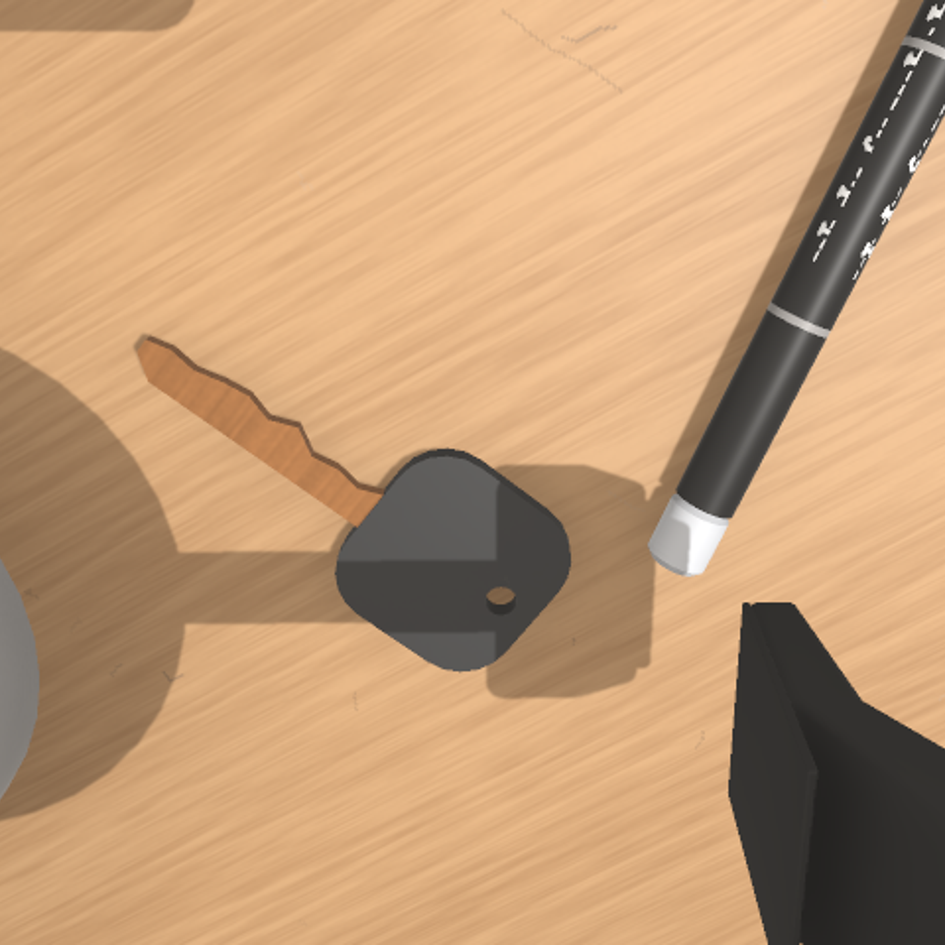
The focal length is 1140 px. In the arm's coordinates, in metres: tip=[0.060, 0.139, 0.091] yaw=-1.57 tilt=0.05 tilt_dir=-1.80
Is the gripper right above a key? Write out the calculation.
Key: at (404, 528)
Going straight down, the gripper lands at: (314, 588)
Error right in the image ≈ 0.012 m
Error up in the image ≈ 0.010 m
Image right, in the arm's axes = (cos(yaw), sin(yaw)) = (cos(-1.57), sin(-1.57)) = (0.001, -1.000)
Image up, in the arm's axes = (-sin(yaw), cos(yaw)) = (1.000, 0.001)
Move = error right × image right + error up × image up = 0.012 × (0.001, -1.000) + 0.010 × (1.000, 0.001) = (0.010, -0.012) m
Goal = tip + move = (0.060, 0.139) + (0.010, -0.012) = (0.070, 0.127) m
Distance to move = √(0.010² + (-0.012)²) = 0.016 m
Lined up (within 0.02 m)? 0.016 < 0.02, so yes
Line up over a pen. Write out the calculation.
Pen: at (821, 276)
Going straight down, the gripper lands at: (314, 588)
Error right in the image ≈ 0.061 m
Error up in the image ≈ 0.042 m
Image right, in the arm's axes = (cos(yaw), sin(yaw)) = (cos(-1.57), sin(-1.57)) = (0.001, -1.000)
Image up, in the arm's axes = (-sin(yaw), cos(yaw)) = (1.000, 0.001)
Move = error right × image right + error up × image up = 0.061 × (0.001, -1.000) + 0.042 × (1.000, 0.001) = (0.042, -0.061) m
Goal = tip + move = (0.060, 0.139) + (0.042, -0.061) = (0.102, 0.078) m
Distance to move = √(0.042² + (-0.061)²) = 0.074 m
Lined up before the move (within 0.02 m)? 0.074 ≥ 0.02, so no
